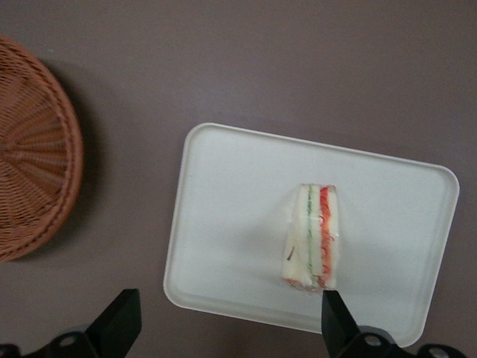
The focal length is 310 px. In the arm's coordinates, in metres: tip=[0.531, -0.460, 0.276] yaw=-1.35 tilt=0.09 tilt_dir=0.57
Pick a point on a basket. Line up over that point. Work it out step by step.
Basket: at (41, 145)
Going straight down, the gripper lands at: (253, 217)
Offset right in the picture ≈ -0.290 m
Offset up in the picture ≈ 0.105 m
Picture right, in the arm's axes = (cos(yaw), sin(yaw)) = (cos(-1.35), sin(-1.35)) = (0.219, -0.976)
Picture up, in the arm's axes = (-sin(yaw), cos(yaw)) = (0.976, 0.219)
Move = offset right · picture right + offset up · picture up = -0.290 · (0.219, -0.976) + 0.105 · (0.976, 0.219) = (0.039, 0.306) m
Target = tip + move = (0.531, -0.460) + (0.039, 0.306) = (0.570, -0.154) m
Distance to move = √(0.039² + 0.306²) = 0.308 m
Lined up before moving (within 0.02 m)? 0.308 ≥ 0.02, so no
